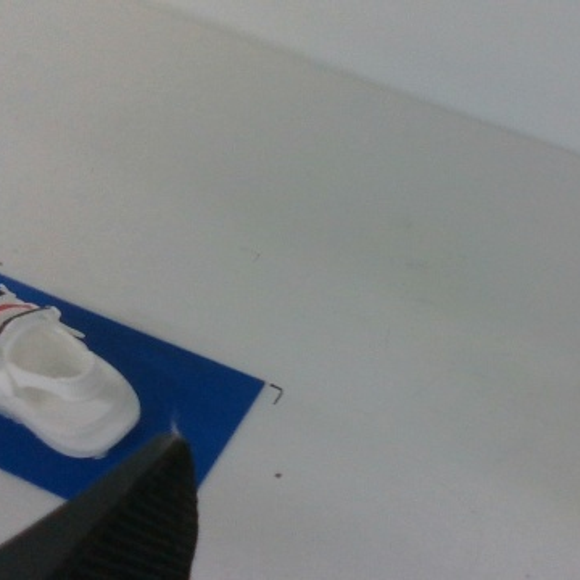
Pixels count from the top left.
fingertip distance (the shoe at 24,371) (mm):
292
